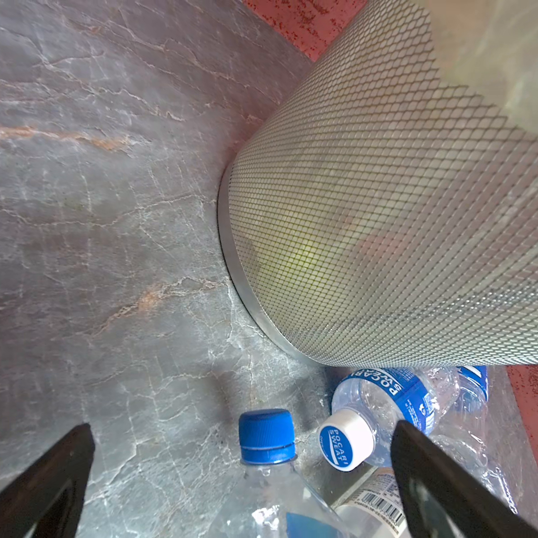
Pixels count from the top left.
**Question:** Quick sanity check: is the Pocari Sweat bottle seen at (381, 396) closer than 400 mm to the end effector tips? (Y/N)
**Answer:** Y.

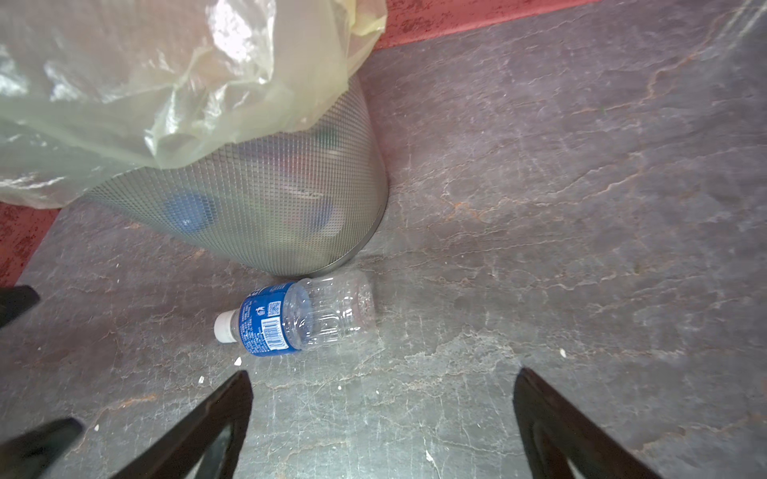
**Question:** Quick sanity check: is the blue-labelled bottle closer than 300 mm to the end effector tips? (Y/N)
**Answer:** Y.

